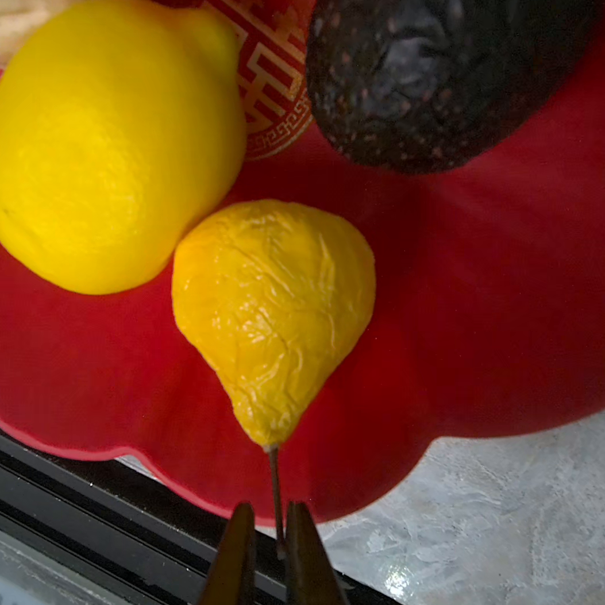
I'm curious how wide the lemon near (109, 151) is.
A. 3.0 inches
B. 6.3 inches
A
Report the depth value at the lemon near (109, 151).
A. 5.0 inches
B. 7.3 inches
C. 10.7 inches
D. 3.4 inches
D
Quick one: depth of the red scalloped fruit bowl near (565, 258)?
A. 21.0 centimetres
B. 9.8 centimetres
B
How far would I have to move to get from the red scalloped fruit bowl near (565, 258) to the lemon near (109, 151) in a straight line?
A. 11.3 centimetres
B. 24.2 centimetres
A
